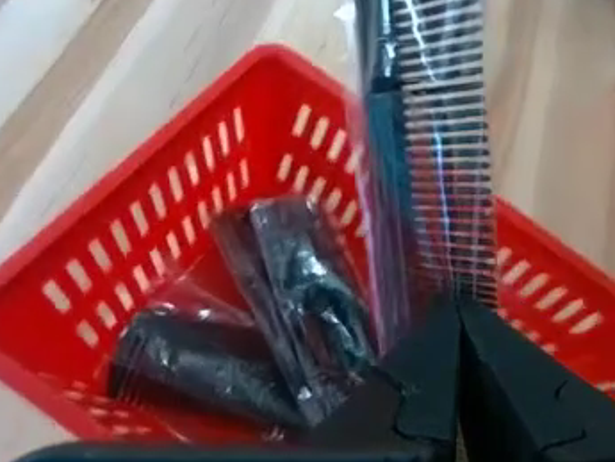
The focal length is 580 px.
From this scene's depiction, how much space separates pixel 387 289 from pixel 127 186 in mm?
109

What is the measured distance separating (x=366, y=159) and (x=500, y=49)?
296mm

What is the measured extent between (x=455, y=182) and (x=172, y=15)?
27.4 centimetres

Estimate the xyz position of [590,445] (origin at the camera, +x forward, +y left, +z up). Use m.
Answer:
(0.053, -0.028, -0.021)

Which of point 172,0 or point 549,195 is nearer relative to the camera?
point 549,195

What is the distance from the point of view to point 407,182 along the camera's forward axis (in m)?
0.109

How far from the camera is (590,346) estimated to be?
0.648 ft

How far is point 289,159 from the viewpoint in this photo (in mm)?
245

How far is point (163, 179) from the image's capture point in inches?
8.08

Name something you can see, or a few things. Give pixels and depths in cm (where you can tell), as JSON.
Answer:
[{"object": "red basket", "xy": [95, 248]}, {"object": "black comb", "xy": [423, 141], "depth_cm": 10.7}]

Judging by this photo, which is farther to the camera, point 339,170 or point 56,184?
point 56,184

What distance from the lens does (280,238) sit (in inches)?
8.78

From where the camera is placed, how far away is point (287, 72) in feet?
0.740

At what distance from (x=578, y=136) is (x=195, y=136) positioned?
239mm

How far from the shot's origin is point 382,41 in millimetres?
110

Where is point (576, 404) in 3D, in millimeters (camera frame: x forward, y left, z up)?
(61, -31, -20)

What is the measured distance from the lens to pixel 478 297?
103mm

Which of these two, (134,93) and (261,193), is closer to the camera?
(261,193)
